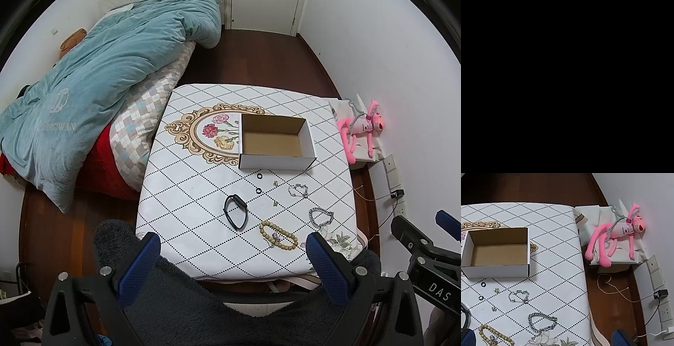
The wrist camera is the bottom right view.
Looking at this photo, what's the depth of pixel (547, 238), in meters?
0.522 m
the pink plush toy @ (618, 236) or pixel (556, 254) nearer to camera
pixel (556, 254)
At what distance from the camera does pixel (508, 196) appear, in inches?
49.6 in
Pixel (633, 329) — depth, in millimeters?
879 mm
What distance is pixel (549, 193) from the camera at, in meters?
1.375 m
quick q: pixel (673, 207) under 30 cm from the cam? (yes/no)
no
